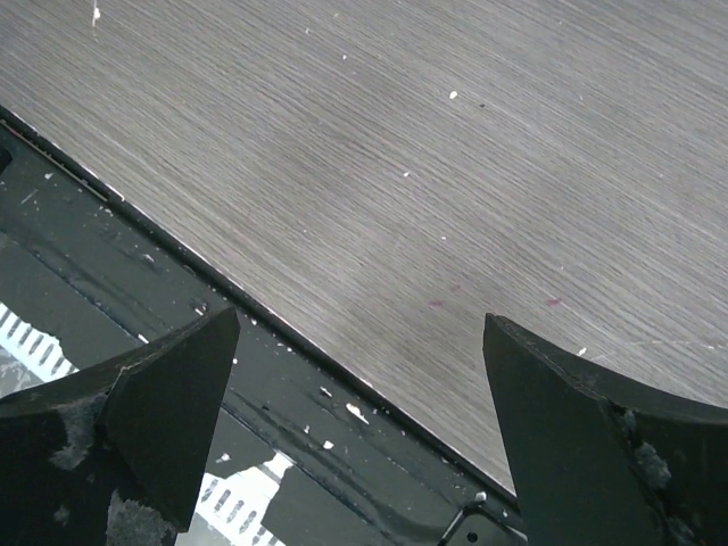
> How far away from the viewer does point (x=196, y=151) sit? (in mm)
approximately 316 mm
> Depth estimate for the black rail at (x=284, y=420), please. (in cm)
approximately 29 cm
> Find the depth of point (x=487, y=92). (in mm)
approximately 294 mm
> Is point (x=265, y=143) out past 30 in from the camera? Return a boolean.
false
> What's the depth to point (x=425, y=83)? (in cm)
approximately 30 cm
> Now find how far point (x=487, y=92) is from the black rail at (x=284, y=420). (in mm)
approximately 255 mm
